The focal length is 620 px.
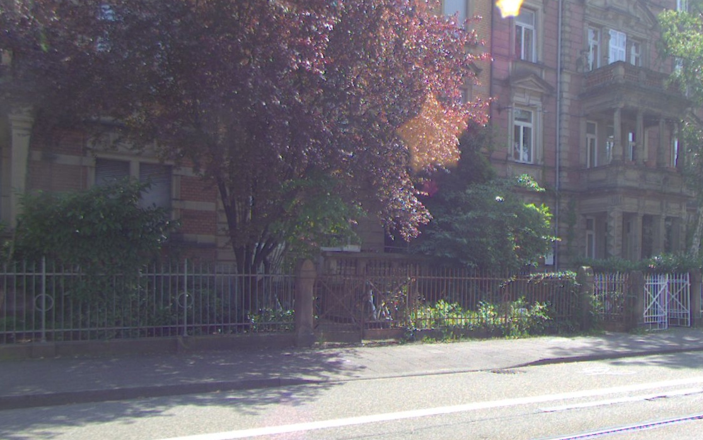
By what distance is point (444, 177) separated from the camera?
62.7 ft

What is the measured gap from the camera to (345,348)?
35.9ft

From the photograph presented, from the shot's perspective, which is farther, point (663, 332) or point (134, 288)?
point (663, 332)

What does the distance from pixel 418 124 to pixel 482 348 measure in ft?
13.6

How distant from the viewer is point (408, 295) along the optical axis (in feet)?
41.8

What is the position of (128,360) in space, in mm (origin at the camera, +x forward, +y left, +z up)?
(8988, 3194, -1941)

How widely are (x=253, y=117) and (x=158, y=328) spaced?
391 cm

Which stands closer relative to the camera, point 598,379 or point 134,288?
point 598,379

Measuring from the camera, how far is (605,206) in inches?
862

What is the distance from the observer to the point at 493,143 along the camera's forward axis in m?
21.7

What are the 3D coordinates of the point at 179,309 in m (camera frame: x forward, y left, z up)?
(10.55, 2.89, -1.45)

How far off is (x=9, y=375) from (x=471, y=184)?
46.7 feet

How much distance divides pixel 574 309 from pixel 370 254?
18.6ft

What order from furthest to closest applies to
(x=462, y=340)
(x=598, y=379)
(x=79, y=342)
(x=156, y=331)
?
1. (x=462, y=340)
2. (x=156, y=331)
3. (x=79, y=342)
4. (x=598, y=379)

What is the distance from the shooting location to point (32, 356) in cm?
917

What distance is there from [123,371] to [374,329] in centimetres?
531

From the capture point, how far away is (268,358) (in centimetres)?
960

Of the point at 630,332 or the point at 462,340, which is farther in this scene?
the point at 630,332

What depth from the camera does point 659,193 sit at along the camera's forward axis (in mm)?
22854

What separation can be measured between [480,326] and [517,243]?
4.20 m

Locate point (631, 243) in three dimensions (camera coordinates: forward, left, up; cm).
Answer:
(2231, -1030, -81)

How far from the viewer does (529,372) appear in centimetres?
917

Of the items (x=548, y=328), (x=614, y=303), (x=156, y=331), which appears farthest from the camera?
(x=614, y=303)
